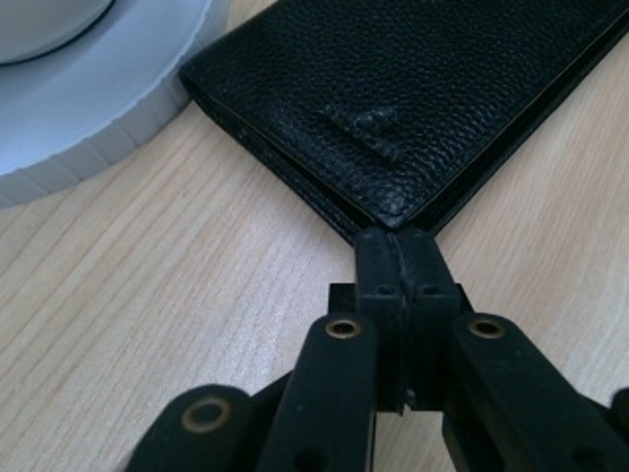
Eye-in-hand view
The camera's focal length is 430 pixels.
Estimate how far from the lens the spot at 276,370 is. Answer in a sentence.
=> The spot at 276,370 lies at roughly 0.120 meters from the camera.
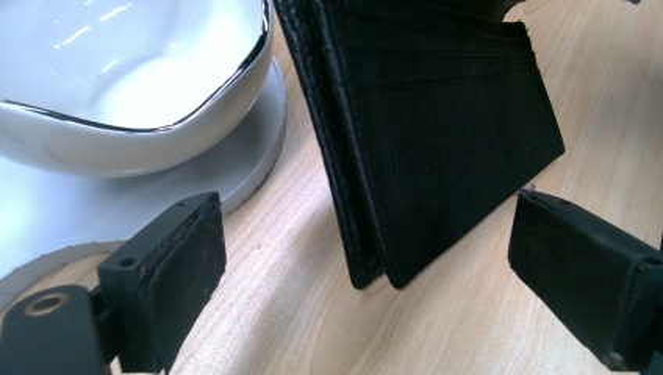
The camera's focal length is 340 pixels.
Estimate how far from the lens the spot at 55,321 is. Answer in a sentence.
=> The spot at 55,321 lies at roughly 0.055 meters from the camera.
